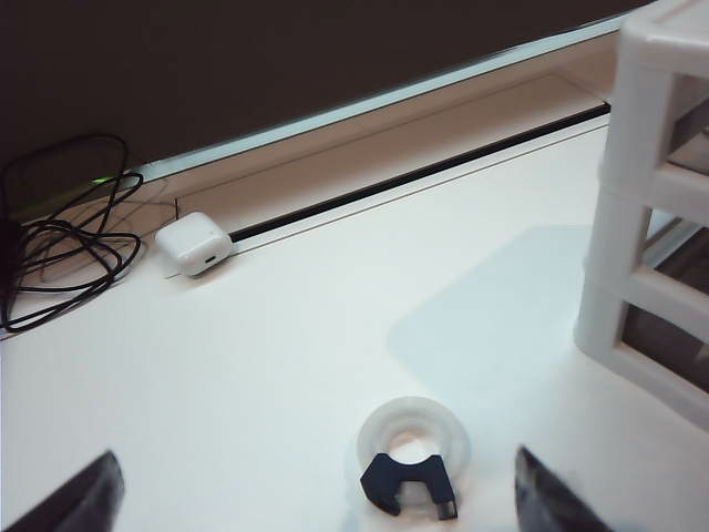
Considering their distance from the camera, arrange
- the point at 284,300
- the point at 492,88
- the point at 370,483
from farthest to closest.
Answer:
the point at 492,88, the point at 284,300, the point at 370,483

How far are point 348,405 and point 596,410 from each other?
0.12m

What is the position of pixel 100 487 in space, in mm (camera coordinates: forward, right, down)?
(89, -46, 39)

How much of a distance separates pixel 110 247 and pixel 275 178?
5.63 inches

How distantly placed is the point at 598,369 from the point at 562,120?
0.26 m

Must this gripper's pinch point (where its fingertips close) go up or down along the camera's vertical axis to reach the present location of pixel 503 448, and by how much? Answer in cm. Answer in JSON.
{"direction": "down", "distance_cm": 4.4}

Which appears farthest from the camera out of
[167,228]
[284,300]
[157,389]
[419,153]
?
[419,153]

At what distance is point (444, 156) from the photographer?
421mm

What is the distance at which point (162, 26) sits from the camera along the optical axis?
15.08 inches

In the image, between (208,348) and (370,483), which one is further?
(208,348)

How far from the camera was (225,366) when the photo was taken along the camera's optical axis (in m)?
0.29

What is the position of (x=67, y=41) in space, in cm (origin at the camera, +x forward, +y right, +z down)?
(36.8, -21.7, -16.5)

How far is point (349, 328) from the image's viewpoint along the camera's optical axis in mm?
297

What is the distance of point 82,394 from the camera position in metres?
0.29

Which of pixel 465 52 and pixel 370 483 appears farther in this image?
pixel 465 52

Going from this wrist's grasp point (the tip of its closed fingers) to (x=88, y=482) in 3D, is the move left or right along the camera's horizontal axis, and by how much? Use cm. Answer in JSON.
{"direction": "left", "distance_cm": 3.7}

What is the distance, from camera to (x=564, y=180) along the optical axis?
0.37m

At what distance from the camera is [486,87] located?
49.9cm

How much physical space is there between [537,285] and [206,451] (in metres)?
0.20

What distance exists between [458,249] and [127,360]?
21.9cm

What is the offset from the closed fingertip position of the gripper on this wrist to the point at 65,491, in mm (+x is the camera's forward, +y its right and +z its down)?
(-13, -39, -1)

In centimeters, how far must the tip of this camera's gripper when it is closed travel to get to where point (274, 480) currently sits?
15.8

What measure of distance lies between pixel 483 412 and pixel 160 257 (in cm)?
26.4

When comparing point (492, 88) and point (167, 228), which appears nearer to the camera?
point (167, 228)

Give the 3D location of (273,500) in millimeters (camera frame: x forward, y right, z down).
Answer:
(229, -41, 106)

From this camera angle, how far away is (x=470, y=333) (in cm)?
28.1

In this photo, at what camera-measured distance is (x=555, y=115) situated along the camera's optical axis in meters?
0.44
